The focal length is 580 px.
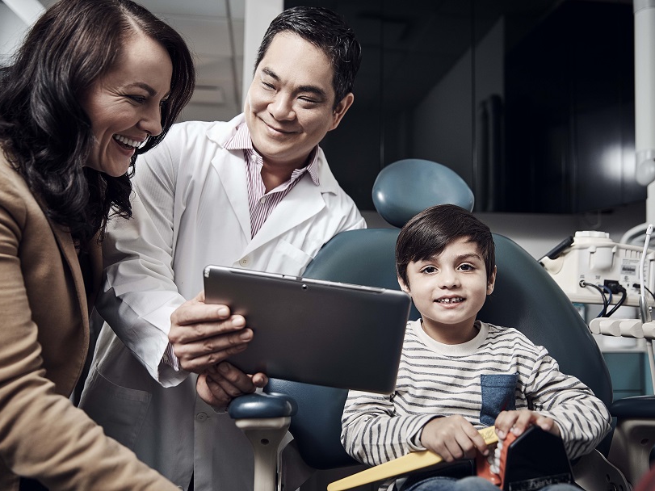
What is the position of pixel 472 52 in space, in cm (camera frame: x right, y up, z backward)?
(71, 94, -283)

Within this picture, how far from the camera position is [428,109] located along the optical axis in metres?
2.81

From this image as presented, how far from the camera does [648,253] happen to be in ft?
6.37

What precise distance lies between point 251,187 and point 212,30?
2524mm

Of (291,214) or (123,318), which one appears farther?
(291,214)

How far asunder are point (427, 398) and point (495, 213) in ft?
7.00

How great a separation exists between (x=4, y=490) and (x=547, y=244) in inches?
115

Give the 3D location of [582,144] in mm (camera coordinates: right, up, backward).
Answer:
(1275, 506, -2888)

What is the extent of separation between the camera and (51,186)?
2.72 ft

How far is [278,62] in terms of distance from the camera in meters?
1.31

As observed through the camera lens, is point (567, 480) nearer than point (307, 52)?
Yes

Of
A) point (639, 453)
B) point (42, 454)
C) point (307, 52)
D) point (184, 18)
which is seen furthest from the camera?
point (184, 18)

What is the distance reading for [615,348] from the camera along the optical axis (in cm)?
225

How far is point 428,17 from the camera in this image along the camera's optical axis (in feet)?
9.10

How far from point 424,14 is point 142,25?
2094 mm

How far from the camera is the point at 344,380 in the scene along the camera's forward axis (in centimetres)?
94

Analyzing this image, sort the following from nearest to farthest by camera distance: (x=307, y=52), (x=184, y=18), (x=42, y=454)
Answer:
(x=42, y=454) < (x=307, y=52) < (x=184, y=18)

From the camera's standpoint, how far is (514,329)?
118 centimetres

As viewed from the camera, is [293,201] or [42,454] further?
[293,201]

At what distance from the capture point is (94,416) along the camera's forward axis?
48.9 inches

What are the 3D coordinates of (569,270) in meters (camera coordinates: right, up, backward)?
(0.81, -0.08, -1.93)

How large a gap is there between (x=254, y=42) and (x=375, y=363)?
2.00 m

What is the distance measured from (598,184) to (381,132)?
1117 millimetres
